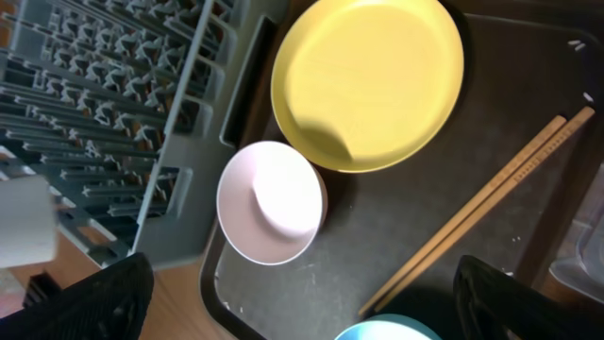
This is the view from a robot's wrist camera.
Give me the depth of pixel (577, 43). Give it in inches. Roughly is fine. 9 inches
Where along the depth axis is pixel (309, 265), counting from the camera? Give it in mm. 325 millimeters
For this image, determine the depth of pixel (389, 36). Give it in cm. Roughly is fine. 30 centimeters
